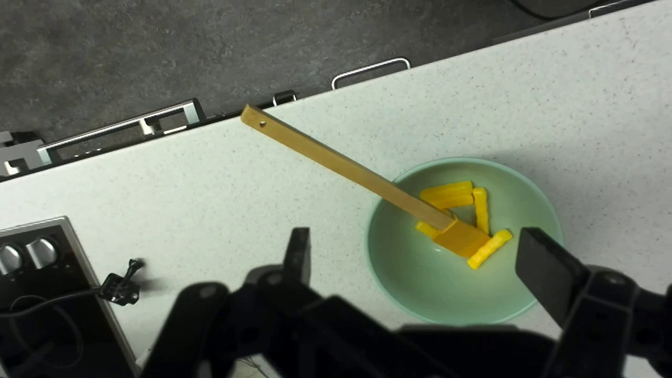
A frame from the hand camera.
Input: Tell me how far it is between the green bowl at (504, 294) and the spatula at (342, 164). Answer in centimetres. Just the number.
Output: 21.2
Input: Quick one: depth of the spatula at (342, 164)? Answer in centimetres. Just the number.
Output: 28.8
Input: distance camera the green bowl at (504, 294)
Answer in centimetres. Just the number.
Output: 36.8
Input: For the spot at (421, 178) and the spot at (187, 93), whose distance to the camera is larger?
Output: spot at (187, 93)
